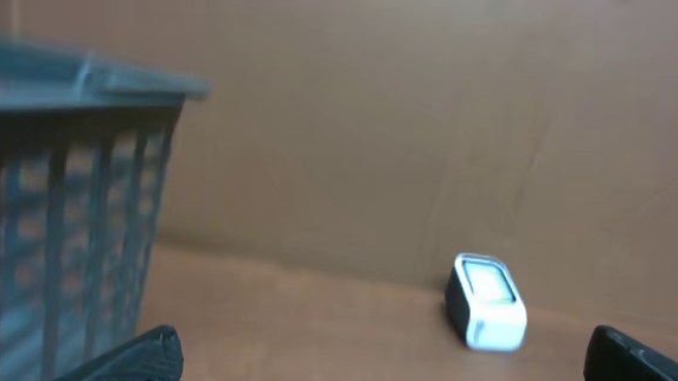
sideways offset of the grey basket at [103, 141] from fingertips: 0.145 metres to the left
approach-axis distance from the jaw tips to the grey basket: 0.127 metres
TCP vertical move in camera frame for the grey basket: up
